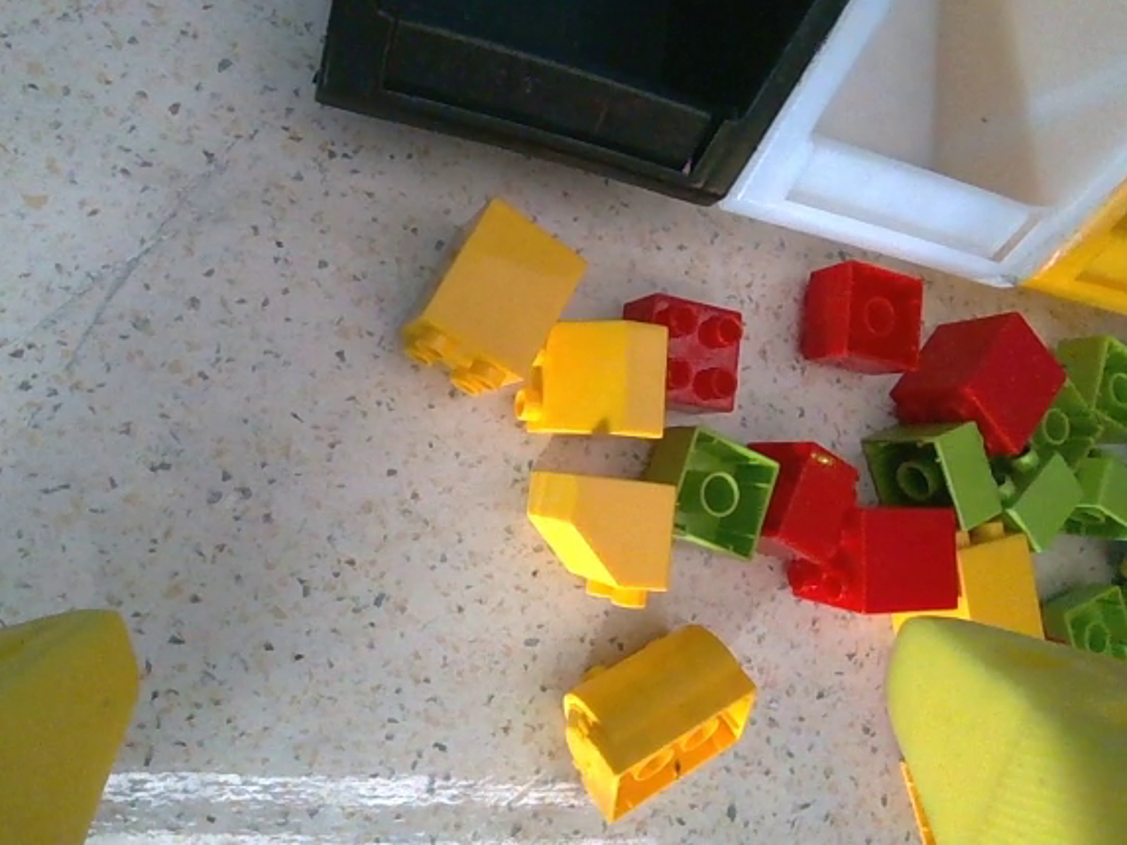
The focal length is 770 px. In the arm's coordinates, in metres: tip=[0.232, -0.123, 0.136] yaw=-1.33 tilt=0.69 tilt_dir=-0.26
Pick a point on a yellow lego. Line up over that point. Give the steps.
Yellow lego: at (652, 716)
Spot straight below the gripper: (343, 547)
Gap right in the picture ≈ 0.077 m
Gap up in the picture ≈ -0.043 m
Picture right, in the arm's axes = (cos(yaw), sin(yaw)) = (cos(-1.33), sin(-1.33)) = (0.238, -0.971)
Picture up, in the arm's axes = (-sin(yaw), cos(yaw)) = (0.971, 0.238)
Move = gap right * picture right + gap up * picture up = 0.077 * (0.238, -0.971) + (-0.043) * (0.971, 0.238) = (-0.023, -0.085) m
Goal = tip + move = (0.232, -0.123) + (-0.023, -0.085) = (0.209, -0.208) m
Distance to move = sqrt((-0.023)^2 + (-0.085)^2) = 0.088 m
Already lined up (within 0.02 m)? 0.088 >= 0.02, so no
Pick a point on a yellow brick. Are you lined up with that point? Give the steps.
Yellow brick: at (596, 384)
Spot straight below the gripper: (343, 547)
Gap right in the picture ≈ 0.065 m
Gap up in the picture ≈ 0.045 m
Picture right, in the arm's axes = (cos(yaw), sin(yaw)) = (cos(-1.33), sin(-1.33)) = (0.238, -0.971)
Picture up, in the arm's axes = (-sin(yaw), cos(yaw)) = (0.971, 0.238)
Move = gap right * picture right + gap up * picture up = 0.065 * (0.238, -0.971) + 0.045 * (0.971, 0.238) = (0.059, -0.052) m
Goal = tip + move = (0.232, -0.123) + (0.059, -0.052) = (0.291, -0.175) m
Distance to move = sqrt(0.059^2 + (-0.052)^2) = 0.079 m
Lined up (within 0.02 m)? 0.079 >= 0.02, so no
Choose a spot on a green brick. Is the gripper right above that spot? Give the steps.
Green brick: at (722, 480)
Spot straight below the gripper: (343, 547)
Gap right in the picture ≈ 0.110 m
Gap up in the picture ≈ 0.018 m
Picture right, in the arm's axes = (cos(yaw), sin(yaw)) = (cos(-1.33), sin(-1.33)) = (0.238, -0.971)
Picture up, in the arm's axes = (-sin(yaw), cos(yaw)) = (0.971, 0.238)
Move = gap right * picture right + gap up * picture up = 0.110 * (0.238, -0.971) + 0.018 * (0.971, 0.238) = (0.044, -0.103) m
Goal = tip + move = (0.232, -0.123) + (0.044, -0.103) = (0.276, -0.226) m
Distance to move = sqrt(0.044^2 + (-0.103)^2) = 0.112 m
Lined up (within 0.02 m)? 0.112 >= 0.02, so no
